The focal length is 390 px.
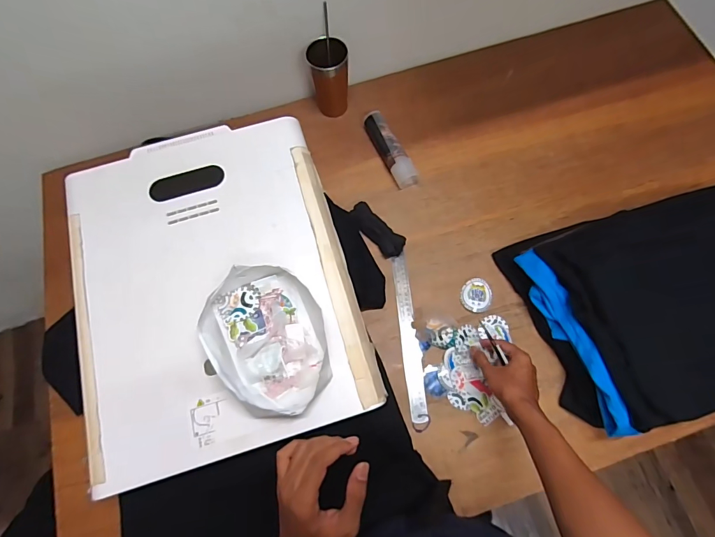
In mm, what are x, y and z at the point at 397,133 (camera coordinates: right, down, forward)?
(90, -305, 886)

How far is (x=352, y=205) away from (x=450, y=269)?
9.19 inches

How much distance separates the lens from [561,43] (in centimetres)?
94.2

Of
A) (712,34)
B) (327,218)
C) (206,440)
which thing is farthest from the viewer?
(712,34)

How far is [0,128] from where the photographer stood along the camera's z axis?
1479 mm

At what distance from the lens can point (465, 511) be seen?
2.056 ft

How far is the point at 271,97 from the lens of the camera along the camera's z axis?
96.1 centimetres

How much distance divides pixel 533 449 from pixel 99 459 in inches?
22.60

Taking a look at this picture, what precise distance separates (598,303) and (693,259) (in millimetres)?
214

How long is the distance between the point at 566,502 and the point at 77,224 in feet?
2.599

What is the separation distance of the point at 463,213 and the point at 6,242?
1880 millimetres

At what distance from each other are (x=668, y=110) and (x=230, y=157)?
36.10 inches

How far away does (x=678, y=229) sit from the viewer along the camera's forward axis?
0.685m

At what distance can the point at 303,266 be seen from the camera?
0.600 m

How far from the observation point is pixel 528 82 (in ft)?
2.963

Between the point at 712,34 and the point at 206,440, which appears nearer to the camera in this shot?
the point at 206,440

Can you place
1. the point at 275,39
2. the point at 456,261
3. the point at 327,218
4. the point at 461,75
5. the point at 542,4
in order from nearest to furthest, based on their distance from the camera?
1. the point at 327,218
2. the point at 456,261
3. the point at 275,39
4. the point at 461,75
5. the point at 542,4

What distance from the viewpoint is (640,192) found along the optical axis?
78.1 centimetres

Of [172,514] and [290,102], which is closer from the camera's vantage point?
[172,514]

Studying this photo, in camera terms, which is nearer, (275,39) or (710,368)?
(710,368)

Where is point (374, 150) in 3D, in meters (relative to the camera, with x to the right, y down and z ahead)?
(0.037, -0.258, 0.855)

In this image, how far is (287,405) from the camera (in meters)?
0.494

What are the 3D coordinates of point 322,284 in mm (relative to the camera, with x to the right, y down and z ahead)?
(-53, 24, 587)
